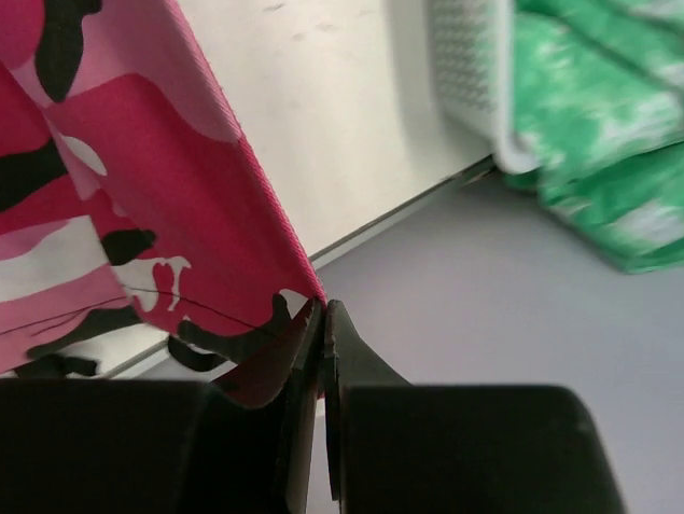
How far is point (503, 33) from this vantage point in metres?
0.268

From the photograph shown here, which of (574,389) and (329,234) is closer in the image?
(574,389)

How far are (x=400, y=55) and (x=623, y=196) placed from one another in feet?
0.731

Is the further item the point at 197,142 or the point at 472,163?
the point at 472,163

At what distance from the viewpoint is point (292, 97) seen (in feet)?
1.024

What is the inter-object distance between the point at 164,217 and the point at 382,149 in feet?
0.769

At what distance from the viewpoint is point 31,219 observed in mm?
244

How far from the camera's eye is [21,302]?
25.8 centimetres

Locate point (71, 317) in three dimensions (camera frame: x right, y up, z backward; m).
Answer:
(-0.176, -0.039, -0.271)

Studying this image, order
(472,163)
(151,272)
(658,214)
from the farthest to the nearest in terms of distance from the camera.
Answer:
(472,163) > (658,214) > (151,272)

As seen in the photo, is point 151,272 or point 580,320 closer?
point 151,272

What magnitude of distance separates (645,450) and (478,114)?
245mm

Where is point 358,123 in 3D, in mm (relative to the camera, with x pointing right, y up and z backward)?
(13, 111, -351)

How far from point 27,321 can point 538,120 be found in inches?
15.26

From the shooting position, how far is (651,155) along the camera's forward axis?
1.182 ft

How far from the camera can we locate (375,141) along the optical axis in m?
0.367

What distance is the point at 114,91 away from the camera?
0.523 ft

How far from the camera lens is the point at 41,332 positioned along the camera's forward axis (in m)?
0.264

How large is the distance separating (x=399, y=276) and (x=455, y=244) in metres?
0.068

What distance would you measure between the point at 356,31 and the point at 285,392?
31.7 centimetres

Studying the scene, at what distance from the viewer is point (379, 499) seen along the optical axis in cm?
2.8

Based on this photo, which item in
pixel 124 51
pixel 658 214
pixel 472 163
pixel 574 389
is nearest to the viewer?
pixel 124 51

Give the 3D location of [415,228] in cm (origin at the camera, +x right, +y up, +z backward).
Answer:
(7.7, 2.9, -44.6)
